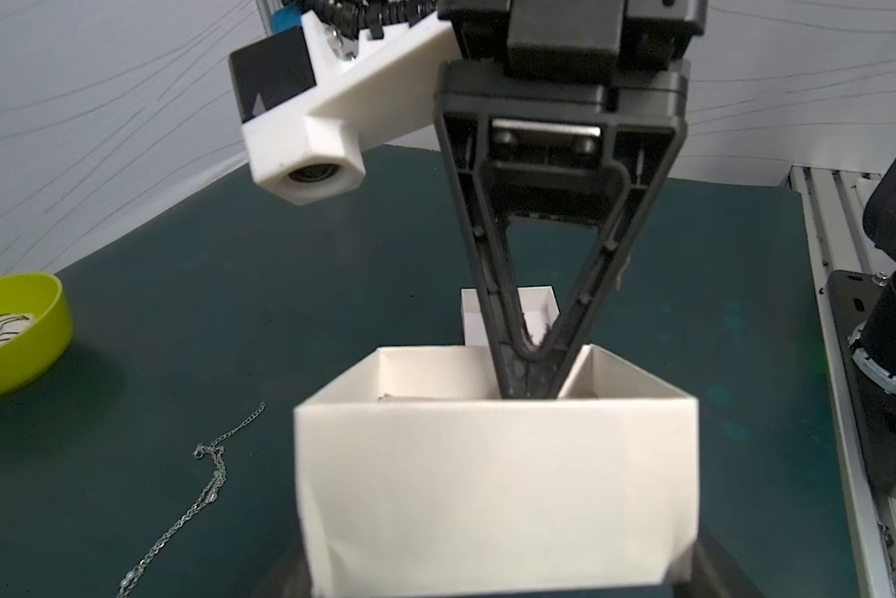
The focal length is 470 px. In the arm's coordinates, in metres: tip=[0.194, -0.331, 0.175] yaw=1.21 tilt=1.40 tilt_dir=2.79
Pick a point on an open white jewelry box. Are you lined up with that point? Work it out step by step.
Open white jewelry box: pixel (494, 492)
Going straight down, the gripper lands at: (494, 552)
Offset right in the image ≈ 0.002 m
Offset up in the image ≈ -0.003 m
Image right, in the arm's axes = (cos(yaw), sin(yaw)) = (cos(1.21), sin(1.21)) = (0.353, 0.936)
Image up, in the arm's axes = (-sin(yaw), cos(yaw)) = (-0.936, 0.353)
Move = offset right × image right + offset up × image up = 0.002 × (0.353, 0.936) + (-0.003) × (-0.936, 0.353) = (0.004, 0.001) m
New position = tip + move = (0.194, -0.331) + (0.004, 0.001) = (0.198, -0.330) m
Distance to move = √(0.004² + 0.001²) = 0.004 m
Lined up (within 0.02 m)? 0.004 < 0.02, so yes
